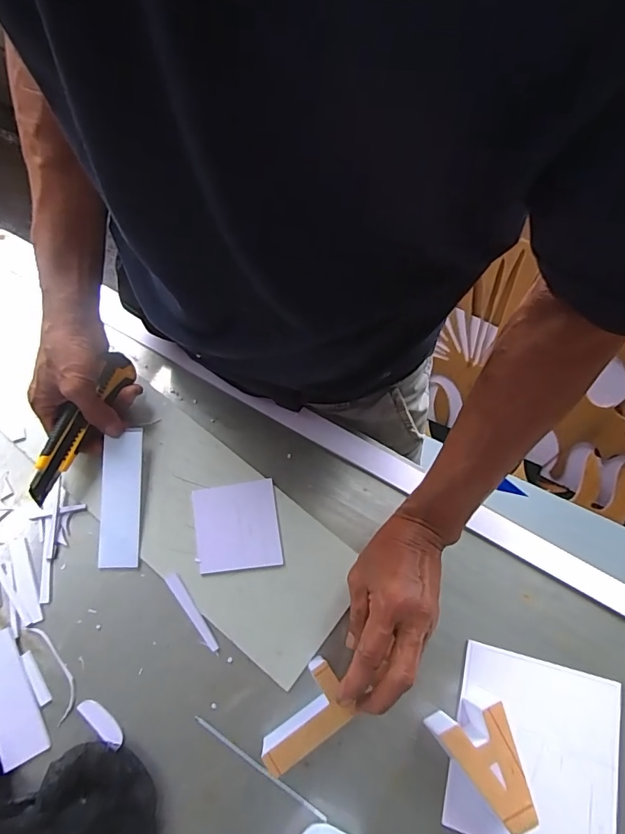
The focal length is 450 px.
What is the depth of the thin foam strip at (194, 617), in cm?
42.3
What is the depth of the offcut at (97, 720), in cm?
39.4
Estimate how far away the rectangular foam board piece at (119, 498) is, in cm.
44.5
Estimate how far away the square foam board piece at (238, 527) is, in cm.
44.6
